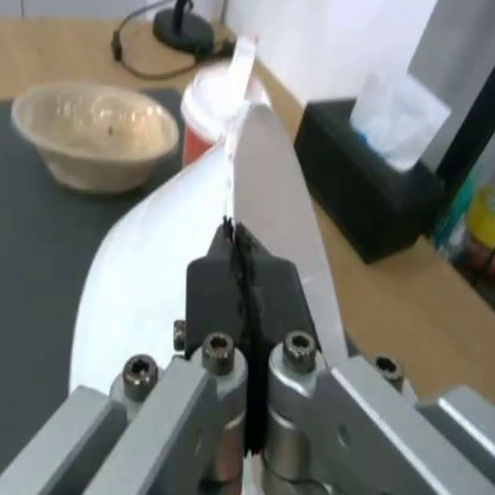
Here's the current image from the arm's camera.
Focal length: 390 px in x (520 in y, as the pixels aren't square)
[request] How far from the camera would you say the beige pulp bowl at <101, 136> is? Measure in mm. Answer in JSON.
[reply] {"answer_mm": 567}
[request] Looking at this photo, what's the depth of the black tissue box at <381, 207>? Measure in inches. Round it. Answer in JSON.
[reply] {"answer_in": 21}
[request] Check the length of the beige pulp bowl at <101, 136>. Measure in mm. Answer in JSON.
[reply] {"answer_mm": 198}
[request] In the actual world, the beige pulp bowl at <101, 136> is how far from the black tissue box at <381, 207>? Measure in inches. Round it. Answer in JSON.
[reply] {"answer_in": 16}
